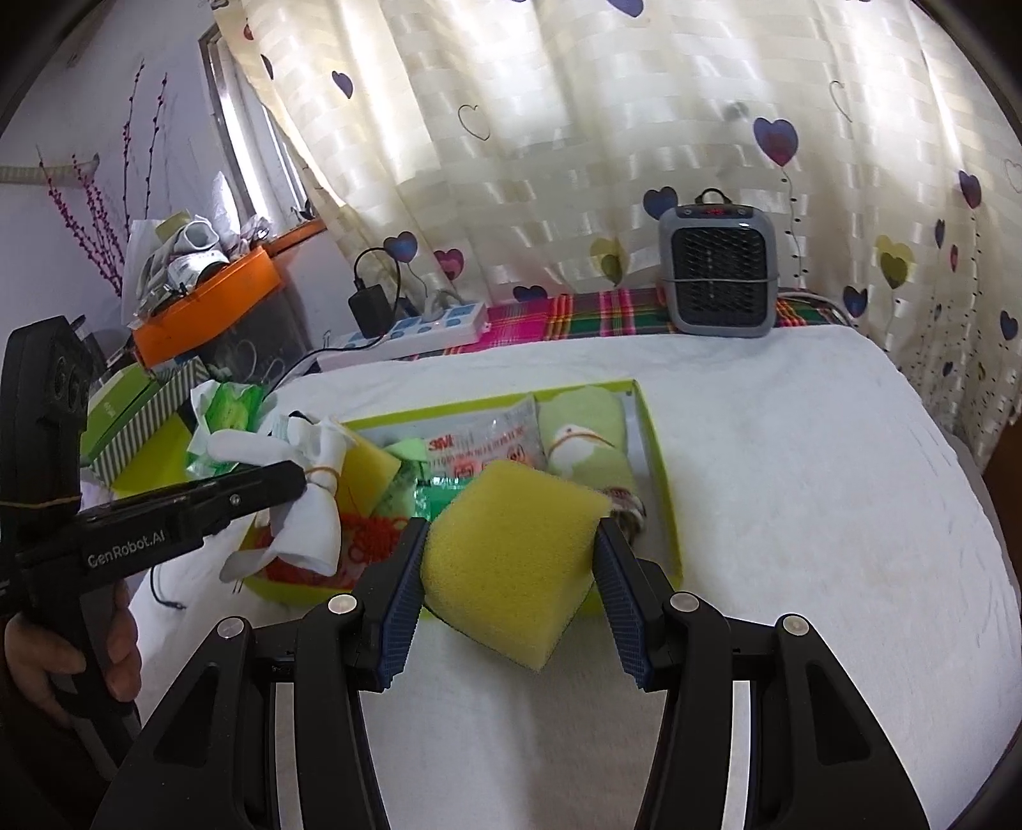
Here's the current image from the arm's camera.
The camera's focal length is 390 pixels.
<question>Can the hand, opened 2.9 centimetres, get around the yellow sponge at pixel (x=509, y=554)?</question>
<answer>no</answer>
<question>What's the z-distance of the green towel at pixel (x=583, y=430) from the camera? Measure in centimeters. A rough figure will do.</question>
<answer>22 centimetres, roughly.</answer>
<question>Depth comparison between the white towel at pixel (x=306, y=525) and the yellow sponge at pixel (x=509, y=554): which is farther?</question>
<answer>It's the white towel.</answer>
